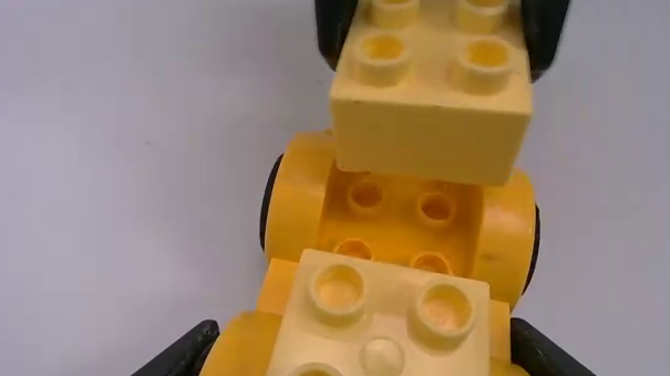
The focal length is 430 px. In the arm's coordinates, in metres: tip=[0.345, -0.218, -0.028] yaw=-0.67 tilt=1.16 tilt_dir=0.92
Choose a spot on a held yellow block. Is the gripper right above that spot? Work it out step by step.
Held yellow block: at (428, 136)
Spot straight below the gripper: (356, 345)
Offset right in the picture ≈ 0.014 m
Offset up in the picture ≈ 0.020 m
Picture right, in the arm's axes = (cos(yaw), sin(yaw)) = (cos(-0.67), sin(-0.67)) = (0.784, -0.621)
Picture up, in the arm's axes = (-sin(yaw), cos(yaw)) = (0.621, 0.784)
Move = offset right × picture right + offset up × picture up = 0.014 × (0.784, -0.621) + 0.020 × (0.621, 0.784) = (0.023, 0.007) m
New position = tip + move = (0.345, -0.218) + (0.023, 0.007) = (0.368, -0.211) m
Distance to move = √(0.023² + 0.007²) = 0.024 m
Lined up (within 0.02 m)? 0.024 ≥ 0.02, so no
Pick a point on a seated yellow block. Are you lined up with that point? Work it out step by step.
Seated yellow block: at (380, 354)
Spot straight below the gripper: (356, 345)
Offset right in the picture ≈ 0.005 m
Offset up in the picture ≈ -0.013 m
Picture right, in the arm's axes = (cos(yaw), sin(yaw)) = (cos(-0.67), sin(-0.67)) = (0.784, -0.621)
Picture up, in the arm's axes = (-sin(yaw), cos(yaw)) = (0.621, 0.784)
Move = offset right × picture right + offset up × picture up = 0.005 × (0.784, -0.621) + (-0.013) × (0.621, 0.784) = (-0.004, -0.013) m
New position = tip + move = (0.345, -0.218) + (-0.004, -0.013) = (0.341, -0.231) m
Distance to move = √((-0.004)² + (-0.013)²) = 0.014 m
Lined up (within 0.02 m)? 0.014 < 0.02, so yes
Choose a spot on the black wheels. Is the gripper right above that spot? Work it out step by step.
Black wheels: at (535, 256)
Spot straight below the gripper: (356, 345)
Offset right in the picture ≈ 0.041 m
Offset up in the picture ≈ 0.016 m
Picture right, in the arm's axes = (cos(yaw), sin(yaw)) = (cos(-0.67), sin(-0.67)) = (0.784, -0.621)
Picture up, in the arm's axes = (-sin(yaw), cos(yaw)) = (0.621, 0.784)
Move = offset right × picture right + offset up × picture up = 0.041 × (0.784, -0.621) + 0.016 × (0.621, 0.784) = (0.042, -0.013) m
New position = tip + move = (0.345, -0.218) + (0.042, -0.013) = (0.387, -0.231) m
Distance to move = √(0.042² + (-0.013)²) = 0.044 m
Lined up (within 0.02 m)? 0.044 ≥ 0.02, so no
